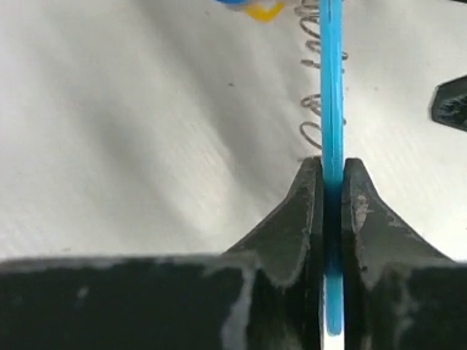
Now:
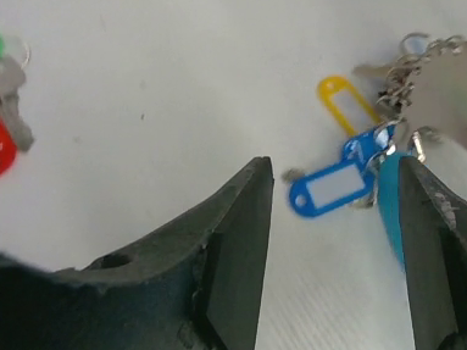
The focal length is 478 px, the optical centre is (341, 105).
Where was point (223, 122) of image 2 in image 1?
[82, 110]
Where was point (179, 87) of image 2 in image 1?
[22, 66]
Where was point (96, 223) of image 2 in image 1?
out of view
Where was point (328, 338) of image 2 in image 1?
hidden
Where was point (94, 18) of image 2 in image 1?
out of view
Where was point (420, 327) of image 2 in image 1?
on the gripper
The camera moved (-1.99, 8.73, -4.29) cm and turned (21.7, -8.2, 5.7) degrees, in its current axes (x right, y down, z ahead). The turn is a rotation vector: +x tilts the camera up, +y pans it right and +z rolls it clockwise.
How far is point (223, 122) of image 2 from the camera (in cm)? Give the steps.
Same point in image 1: (82, 110)
Lens distortion: small
Corrected for the turn = (82, 110) rotated by (-21.7, 8.2, -5.7) degrees = (158, 318)
Disparity in y = 318 - 122 = 196 px
Pixels from centre = 318 - 105 = 213 px
Depth = (focal length × move down - pixels from centre × move ahead) / disparity = (478 × 8.73 - 213 × (-4.29)) / 196 = (4172.94 - (-913.77)) / 196 = 5086.71 / 196 = 26.0 cm
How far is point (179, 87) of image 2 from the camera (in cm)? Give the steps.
Same point in image 1: (22, 66)
Lens distortion: too large to triangulate
Depth by eye ≈ 25.9 cm
